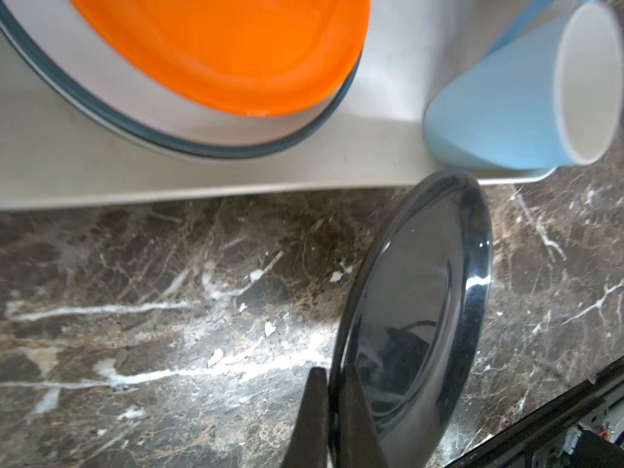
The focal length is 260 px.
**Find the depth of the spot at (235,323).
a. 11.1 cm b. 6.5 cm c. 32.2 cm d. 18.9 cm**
d

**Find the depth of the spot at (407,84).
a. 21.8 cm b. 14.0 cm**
a

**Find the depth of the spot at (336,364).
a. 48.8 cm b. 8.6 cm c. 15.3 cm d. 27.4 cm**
b

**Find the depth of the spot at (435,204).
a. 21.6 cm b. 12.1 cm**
b

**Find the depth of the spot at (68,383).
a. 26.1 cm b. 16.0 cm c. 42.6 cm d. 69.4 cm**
b

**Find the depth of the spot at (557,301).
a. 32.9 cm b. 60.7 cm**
a

